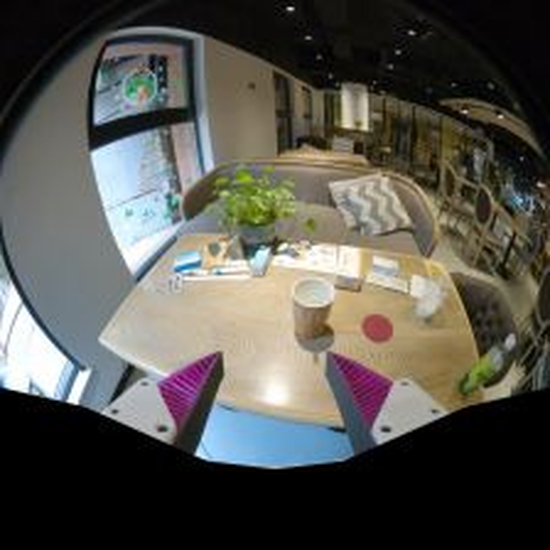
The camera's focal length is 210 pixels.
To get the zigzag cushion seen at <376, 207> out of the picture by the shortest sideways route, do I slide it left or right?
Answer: right
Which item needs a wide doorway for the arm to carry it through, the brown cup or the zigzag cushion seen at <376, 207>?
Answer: the zigzag cushion
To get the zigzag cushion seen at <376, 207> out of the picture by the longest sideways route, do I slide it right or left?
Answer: left
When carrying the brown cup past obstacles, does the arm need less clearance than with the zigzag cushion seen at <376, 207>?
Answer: yes
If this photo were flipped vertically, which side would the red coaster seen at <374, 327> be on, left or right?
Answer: right
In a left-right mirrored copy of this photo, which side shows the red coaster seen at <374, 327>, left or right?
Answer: left
